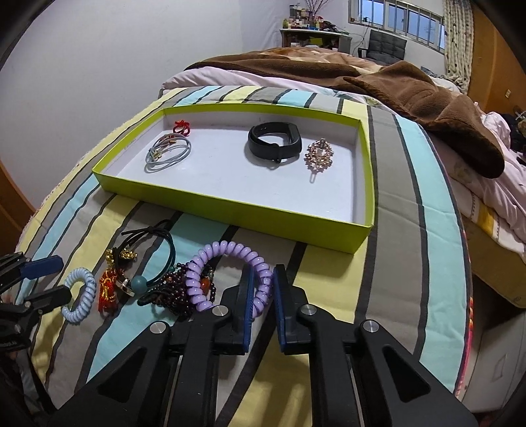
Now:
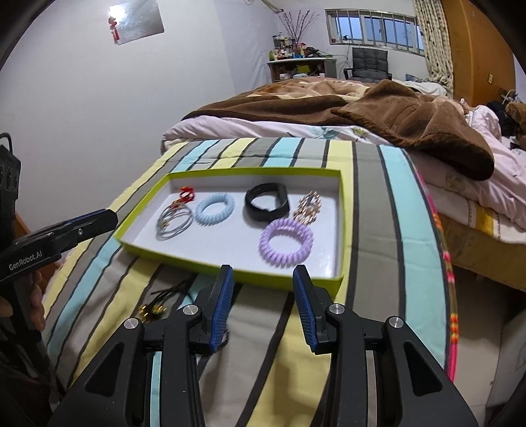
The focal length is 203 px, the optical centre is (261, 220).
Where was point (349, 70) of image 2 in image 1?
[364, 50]
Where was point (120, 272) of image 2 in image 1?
[93, 212]
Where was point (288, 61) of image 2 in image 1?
[302, 31]
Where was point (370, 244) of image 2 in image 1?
[391, 202]
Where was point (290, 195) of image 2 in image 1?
[301, 137]
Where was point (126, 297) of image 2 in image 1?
[96, 240]
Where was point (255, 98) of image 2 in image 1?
[265, 55]
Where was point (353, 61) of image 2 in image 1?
[370, 43]
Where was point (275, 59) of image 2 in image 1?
[289, 27]
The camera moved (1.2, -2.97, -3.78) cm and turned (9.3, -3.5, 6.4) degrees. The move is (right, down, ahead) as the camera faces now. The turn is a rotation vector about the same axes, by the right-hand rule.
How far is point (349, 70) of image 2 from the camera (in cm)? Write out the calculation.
Same point in image 1: (364, 50)
Lens distortion: too large to triangulate
Estimated depth ≈ 168.0 cm
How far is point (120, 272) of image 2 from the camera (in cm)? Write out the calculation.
Same point in image 1: (93, 212)
Lens distortion: too large to triangulate
Estimated depth ≈ 21.9 cm
